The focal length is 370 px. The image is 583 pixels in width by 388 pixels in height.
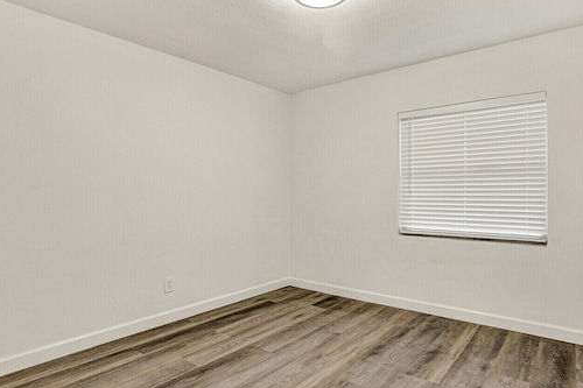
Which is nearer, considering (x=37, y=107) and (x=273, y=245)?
(x=37, y=107)

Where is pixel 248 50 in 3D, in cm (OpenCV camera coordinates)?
(-37, -128, 337)

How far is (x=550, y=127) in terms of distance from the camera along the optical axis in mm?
2800

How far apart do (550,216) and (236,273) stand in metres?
3.07

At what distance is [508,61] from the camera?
3.02 m

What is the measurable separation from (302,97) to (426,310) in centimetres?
287

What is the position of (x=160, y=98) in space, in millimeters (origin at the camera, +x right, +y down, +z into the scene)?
(-1169, -861, 3459)

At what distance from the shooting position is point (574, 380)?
215cm

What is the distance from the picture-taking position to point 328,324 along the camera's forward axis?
3.32m

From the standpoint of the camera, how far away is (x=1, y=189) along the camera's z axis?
2610mm

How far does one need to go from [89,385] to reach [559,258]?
11.4ft

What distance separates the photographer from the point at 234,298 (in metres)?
4.06

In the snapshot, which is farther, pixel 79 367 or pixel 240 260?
pixel 240 260

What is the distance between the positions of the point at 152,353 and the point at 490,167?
10.4 feet

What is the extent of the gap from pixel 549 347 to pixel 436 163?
1.81 meters

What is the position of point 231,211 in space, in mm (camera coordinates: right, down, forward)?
(-639, 192, 4070)

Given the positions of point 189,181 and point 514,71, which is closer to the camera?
point 514,71

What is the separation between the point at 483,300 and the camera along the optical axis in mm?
3148

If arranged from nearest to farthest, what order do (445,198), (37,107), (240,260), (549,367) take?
(549,367) → (37,107) → (445,198) → (240,260)

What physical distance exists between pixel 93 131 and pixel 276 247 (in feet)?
7.77

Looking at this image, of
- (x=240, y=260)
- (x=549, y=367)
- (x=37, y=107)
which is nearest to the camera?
(x=549, y=367)

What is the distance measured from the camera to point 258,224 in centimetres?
436

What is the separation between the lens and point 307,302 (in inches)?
158
